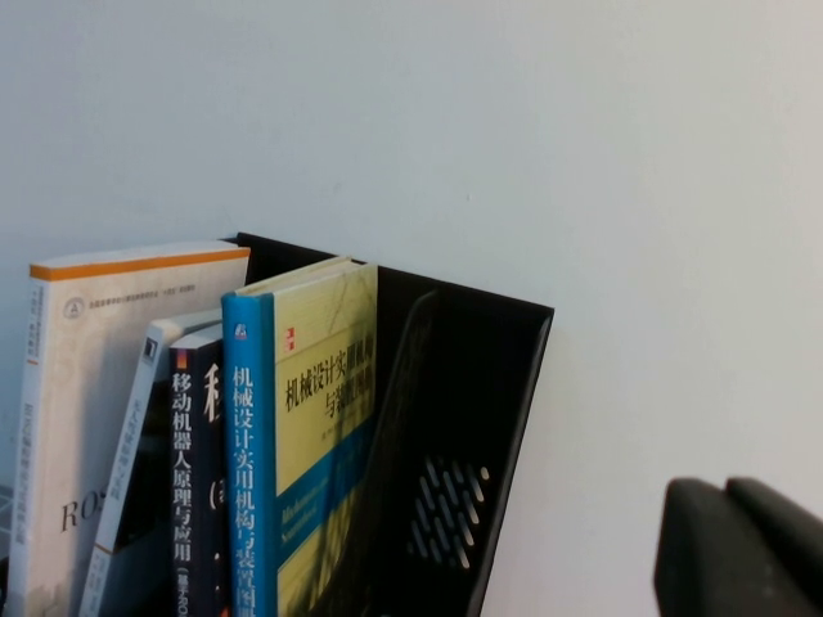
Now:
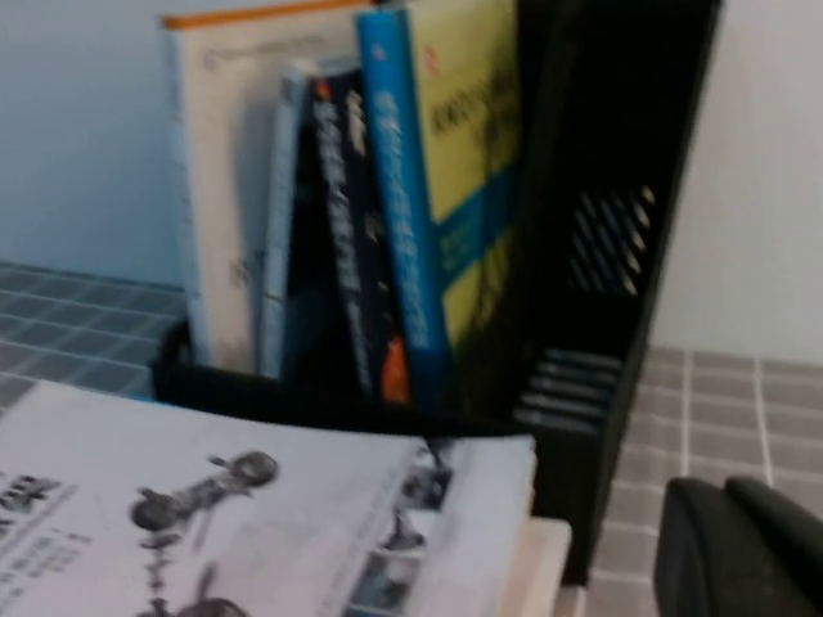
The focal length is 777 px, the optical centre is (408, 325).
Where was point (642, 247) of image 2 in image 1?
[476, 522]
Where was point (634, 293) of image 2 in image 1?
[467, 567]
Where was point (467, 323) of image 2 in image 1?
[301, 597]
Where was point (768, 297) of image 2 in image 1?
[589, 591]
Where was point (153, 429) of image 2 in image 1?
out of view
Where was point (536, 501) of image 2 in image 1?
out of view
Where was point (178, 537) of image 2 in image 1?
out of view
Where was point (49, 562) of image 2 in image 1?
out of view
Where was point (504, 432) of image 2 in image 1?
out of view
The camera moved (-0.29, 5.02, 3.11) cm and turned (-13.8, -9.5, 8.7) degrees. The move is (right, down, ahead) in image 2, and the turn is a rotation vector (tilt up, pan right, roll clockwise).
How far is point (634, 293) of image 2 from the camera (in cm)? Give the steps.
In image 1: (467, 567)
Lens distortion: small
Without the rotation = (467, 567) rotated by (13.8, 9.5, -8.7) degrees = (616, 356)
Shift in y = 356 - 293 = 63 px
Pixels from centre = 356 - 325 = 31 px
Depth = (focal length · move down - pixels from centre · move ahead) / shift = (777 · 5.02 - 31 · 3.11) / 63 = (3900.54 - 96.41) / 63 = 3804.13 / 63 = 60.4 cm
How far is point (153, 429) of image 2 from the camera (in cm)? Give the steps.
In image 1: out of view, so can't triangulate
Estimated depth ≈ 37.7 cm
